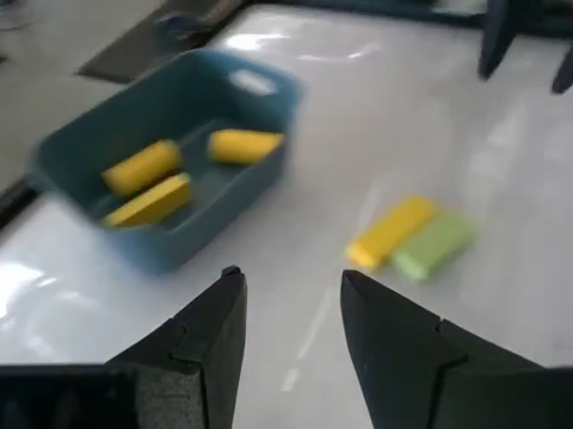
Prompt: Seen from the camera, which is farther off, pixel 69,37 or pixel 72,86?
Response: Pixel 69,37, it's more distant.

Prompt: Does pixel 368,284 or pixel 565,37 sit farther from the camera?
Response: The more distant is pixel 565,37.

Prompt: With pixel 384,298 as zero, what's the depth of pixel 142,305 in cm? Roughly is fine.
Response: Pixel 142,305 is farther by 20 cm.

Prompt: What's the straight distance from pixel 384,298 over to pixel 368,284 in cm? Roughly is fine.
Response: Around 1 cm, point to point.

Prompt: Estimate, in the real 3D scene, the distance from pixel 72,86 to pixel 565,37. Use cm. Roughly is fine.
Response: Best guess: 228 cm.

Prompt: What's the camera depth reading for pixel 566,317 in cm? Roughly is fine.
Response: 27 cm, roughly.

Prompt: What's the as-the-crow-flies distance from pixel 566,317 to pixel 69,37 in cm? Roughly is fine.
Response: About 300 cm, straight-line.

